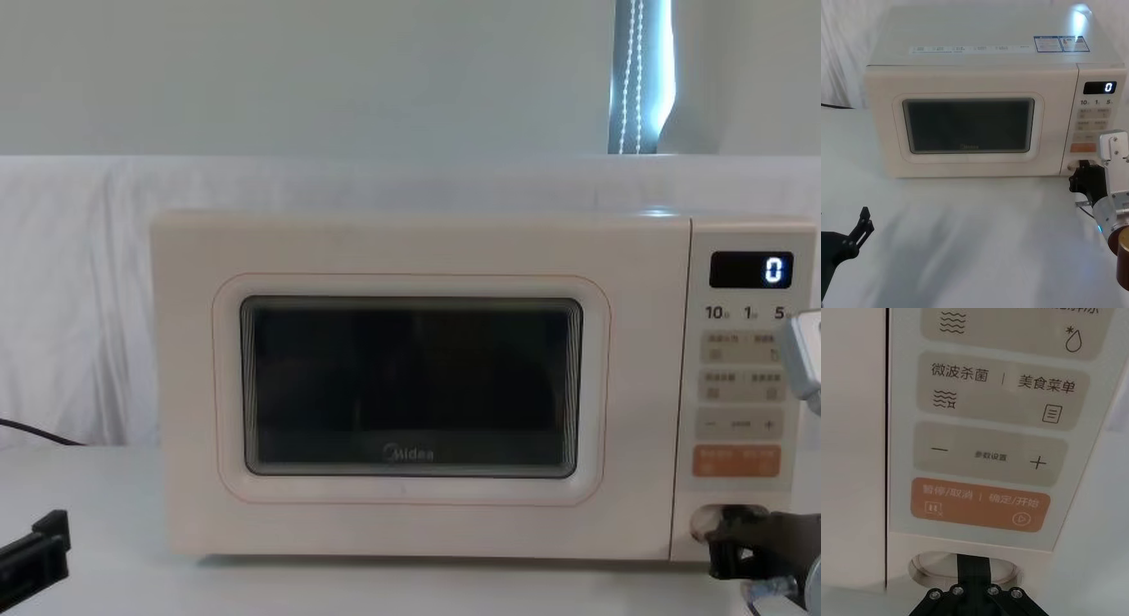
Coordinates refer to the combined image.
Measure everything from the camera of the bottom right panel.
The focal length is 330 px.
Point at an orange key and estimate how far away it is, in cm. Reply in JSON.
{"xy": [979, 506], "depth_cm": 14.1}
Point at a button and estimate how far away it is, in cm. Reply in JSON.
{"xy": [933, 562], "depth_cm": 16.3}
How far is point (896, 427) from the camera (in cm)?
12.3
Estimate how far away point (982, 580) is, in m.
0.148
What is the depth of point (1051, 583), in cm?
21.5
